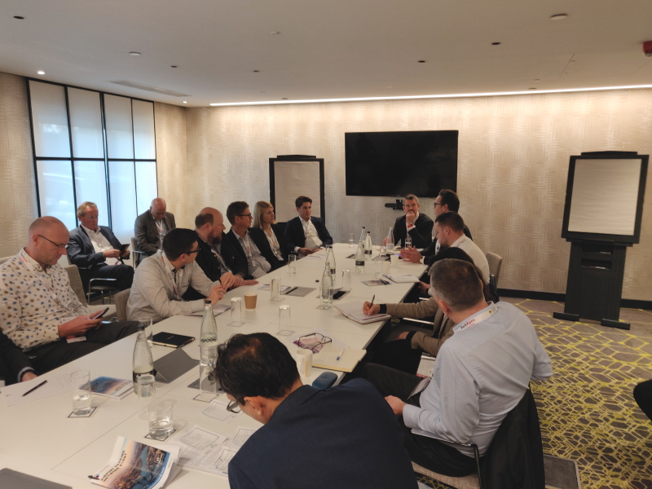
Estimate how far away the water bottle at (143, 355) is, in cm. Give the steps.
Edges: (142, 321), (135, 383)
Physical size ≈ 25.6 cm
Size in pixels = √((142 - 135)² + (383 - 321)²) = 62 px
Focal length ≈ 470 px
Distance = focal length · physical size / size in pixels = 470 · 25.6 / 62 = 194.1 cm
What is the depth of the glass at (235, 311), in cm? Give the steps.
Edges: (238, 297), (235, 326)
Physical size ≈ 17.5 cm
Size in pixels = √((238 - 235)² + (326 - 297)²) = 29 px
Distance = focal length · physical size / size in pixels = 470 · 17.5 / 29 = 283.6 cm
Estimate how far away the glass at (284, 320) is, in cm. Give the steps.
Edges: (287, 305), (285, 336)
Physical size ≈ 16.7 cm
Size in pixels = √((287 - 285)² + (336 - 305)²) = 31 px
Distance = focal length · physical size / size in pixels = 470 · 16.7 / 31 = 253.2 cm
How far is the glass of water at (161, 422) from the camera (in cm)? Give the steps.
Edges: (161, 401), (161, 440)
Physical size ≈ 13.6 cm
Size in pixels = 440 - 401 = 39 px
Distance = focal length · physical size / size in pixels = 470 · 13.6 / 39 = 163.9 cm
